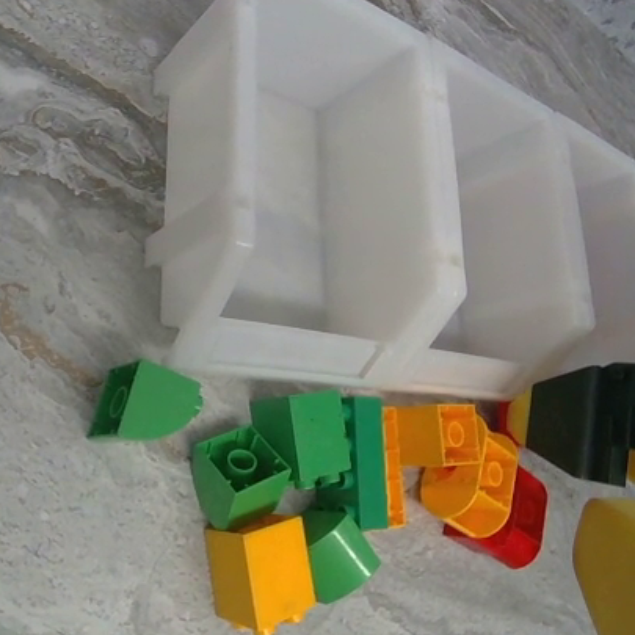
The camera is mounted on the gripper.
> If this image were shown on a transparent display and viewed from its back, is the green curved brick located at [149, 400] to the right or left of the orange lego located at [261, 571]?
right
> To move the green curved brick located at [149, 400] away from the middle of the image, do I slide it right or left?
left
> Reading the picture upward from its lower edge, which comes last, the green curved brick located at [149, 400] or the orange lego located at [261, 571]?
the green curved brick
